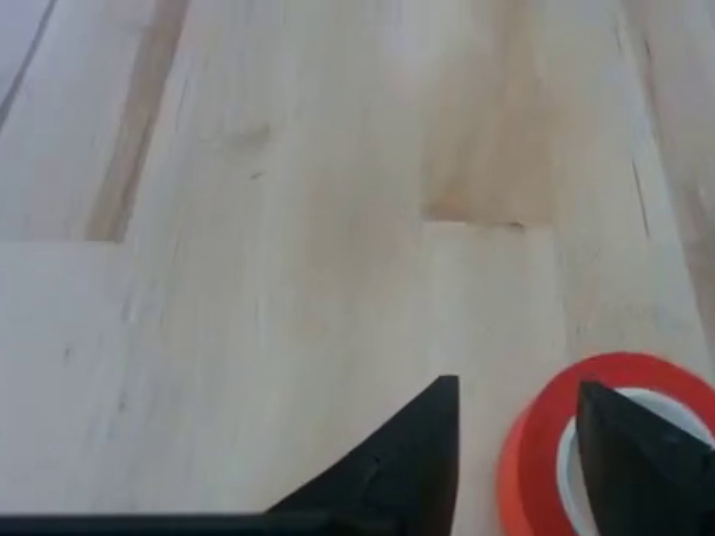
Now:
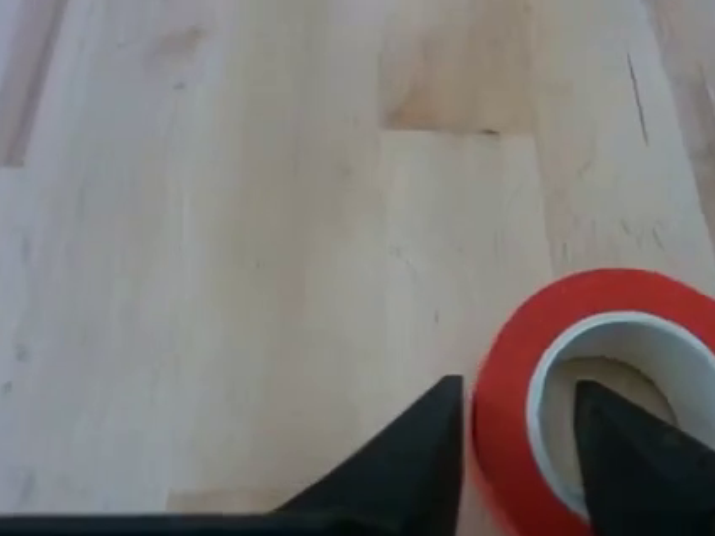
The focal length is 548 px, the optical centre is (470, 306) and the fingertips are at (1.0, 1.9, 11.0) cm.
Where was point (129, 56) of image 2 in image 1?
[212, 150]
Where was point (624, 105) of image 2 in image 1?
[629, 204]
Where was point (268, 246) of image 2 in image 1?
[328, 317]
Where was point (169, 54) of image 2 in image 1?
[246, 148]
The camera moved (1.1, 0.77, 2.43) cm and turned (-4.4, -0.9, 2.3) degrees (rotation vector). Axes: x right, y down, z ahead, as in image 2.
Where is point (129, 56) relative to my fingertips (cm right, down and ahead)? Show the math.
In image 1: (212, 150)
Lens distortion: small
Corrected for the turn = (212, 150) rotated by (4.4, 0.9, -2.3) degrees = (209, 115)
Shift in x = 209 - 129 = 80 px
Pixels from centre = 209 - 470 = -261 px
Depth = (focal length * move right - pixels from centre * move ahead) / shift = (548 * 1.1 - (-261) * 2.43) / 80 = (602.8 - (-634.23)) / 80 = 1237.03 / 80 = 15.5 cm
Right of the camera: about -9.8 cm
Down from the camera: about -7.2 cm
Offset = (right, down, depth) - fingertips = (-9.8, -7.2, 15.5) - (1.0, 1.9, 11.0) = (-10.8, -9.1, 4.5) cm
Between the fingers? no
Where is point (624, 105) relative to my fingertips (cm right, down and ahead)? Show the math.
In image 1: (629, 204)
Lens distortion: small
Corrected for the turn = (629, 204) rotated by (4.4, 0.9, -2.3) degrees = (636, 152)
Shift in y = 152 - 105 = 47 px
Pixels from centre = 152 - 306 = -154 px
Depth = (focal length * move down - pixels from centre * move ahead) / shift = (548 * 0.77 - (-154) * 2.43) / 47 = (421.96 - (-374.22)) / 47 = 796.18 / 47 = 16.9 cm
Right of the camera = (x - centre x) * depth / focal length = (624 - 470) * 16.9 / 548 = 4.7 cm
Down from the camera = (y - centre y) * depth / focal length = (105 - 306) * 16.9 / 548 = -6.2 cm
Offset = (right, down, depth) - fingertips = (4.7, -6.2, 16.9) - (1.0, 1.9, 11.0) = (3.7, -8.1, 5.9) cm
Between the fingers? no
